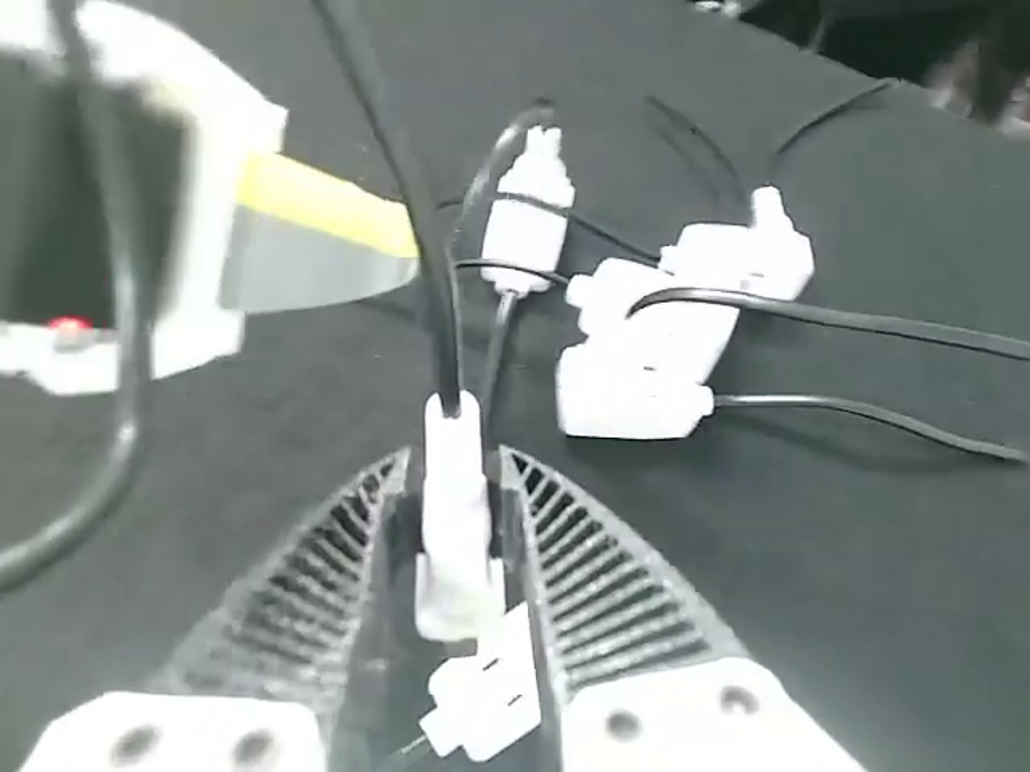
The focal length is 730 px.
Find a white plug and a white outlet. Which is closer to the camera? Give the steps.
White plug: at (454, 533), depth: about 12.5 cm
White outlet: at (480, 705), depth: about 22.7 cm
Depths: 12.5 < 22.7
Closer to the camera: white plug
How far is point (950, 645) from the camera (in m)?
0.25
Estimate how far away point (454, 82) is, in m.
0.38
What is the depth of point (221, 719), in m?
0.07
